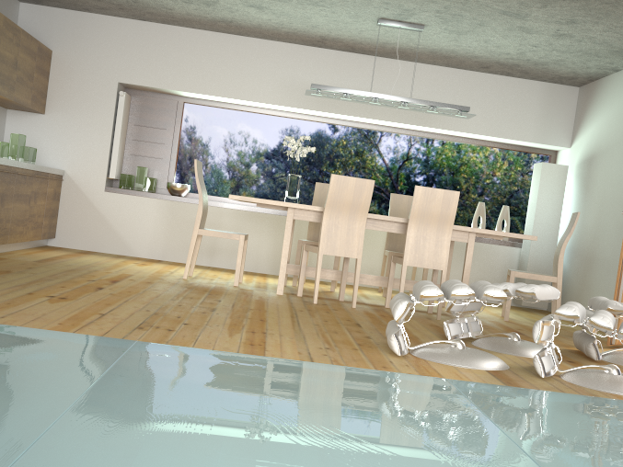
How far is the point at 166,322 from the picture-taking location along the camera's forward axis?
14.4ft

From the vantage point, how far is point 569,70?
806 centimetres

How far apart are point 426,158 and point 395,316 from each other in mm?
5217

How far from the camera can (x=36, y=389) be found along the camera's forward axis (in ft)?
8.55

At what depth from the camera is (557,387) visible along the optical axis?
394cm

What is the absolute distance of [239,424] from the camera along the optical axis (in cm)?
250

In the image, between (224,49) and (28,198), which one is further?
(224,49)

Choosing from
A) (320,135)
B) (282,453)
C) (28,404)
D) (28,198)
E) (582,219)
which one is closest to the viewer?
(282,453)

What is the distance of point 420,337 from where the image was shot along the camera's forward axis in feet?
16.8

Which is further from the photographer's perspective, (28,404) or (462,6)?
(462,6)

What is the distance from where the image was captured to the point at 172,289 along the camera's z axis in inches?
237

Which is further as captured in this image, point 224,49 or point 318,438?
point 224,49

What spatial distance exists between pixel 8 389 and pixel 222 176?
21.6ft

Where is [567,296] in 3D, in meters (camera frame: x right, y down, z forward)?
(2.63, 0.65, 8.32)

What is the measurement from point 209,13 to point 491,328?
3.99 m

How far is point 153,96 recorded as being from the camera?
8981mm

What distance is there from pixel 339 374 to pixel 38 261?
13.2ft

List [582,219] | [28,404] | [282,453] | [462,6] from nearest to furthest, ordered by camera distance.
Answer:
[282,453]
[28,404]
[462,6]
[582,219]

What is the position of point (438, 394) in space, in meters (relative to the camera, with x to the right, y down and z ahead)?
(0.53, 0.67, 3.37)

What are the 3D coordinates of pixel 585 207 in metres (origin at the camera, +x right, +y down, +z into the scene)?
(2.76, -0.26, 8.16)

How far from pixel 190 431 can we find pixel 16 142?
19.0ft

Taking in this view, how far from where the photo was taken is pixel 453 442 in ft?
8.59

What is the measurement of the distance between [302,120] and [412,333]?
4311 mm
